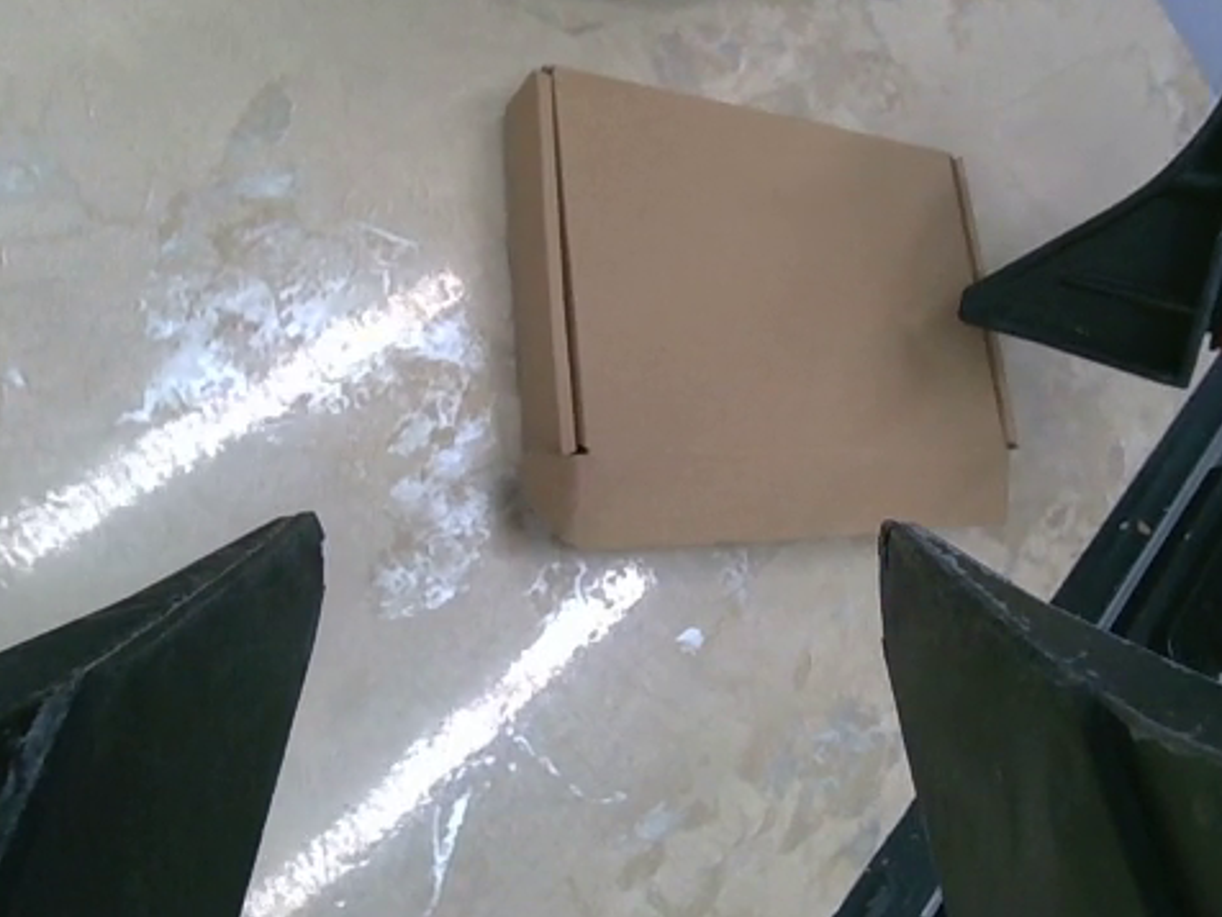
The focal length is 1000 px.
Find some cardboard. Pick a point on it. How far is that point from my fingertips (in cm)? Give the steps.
Where the fingertips would meet: at (595, 536), depth ≈ 14.8 cm
Cardboard: at (750, 363), depth ≈ 34.5 cm
Ahead = object depth - fingertip depth = 34.5 - 14.8 = 19.7 cm
Right of the fingertips ≈ 4.3 cm
Down from the fingertips ≈ -2.7 cm
Straight-line distance = √(ahead² + right² + down²) = √(19.7² + 4.3² + (-2.7)²) = 20.3 cm
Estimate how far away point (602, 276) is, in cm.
32.3
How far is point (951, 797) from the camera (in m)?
0.110
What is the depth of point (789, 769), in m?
0.352
